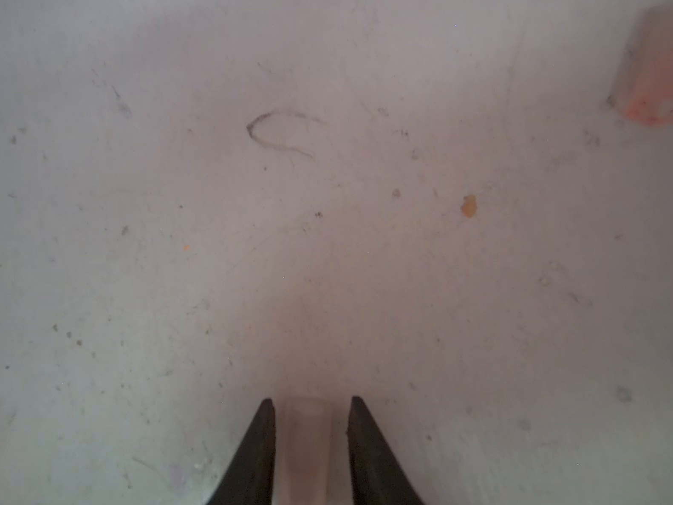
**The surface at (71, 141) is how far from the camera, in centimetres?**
10.6 centimetres

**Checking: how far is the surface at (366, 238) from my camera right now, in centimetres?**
10.8 centimetres

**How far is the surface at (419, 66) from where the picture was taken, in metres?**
0.116 metres

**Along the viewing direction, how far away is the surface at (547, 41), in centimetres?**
11.9 centimetres

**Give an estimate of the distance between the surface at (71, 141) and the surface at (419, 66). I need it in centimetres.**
14.4 centimetres

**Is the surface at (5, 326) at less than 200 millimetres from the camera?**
Yes

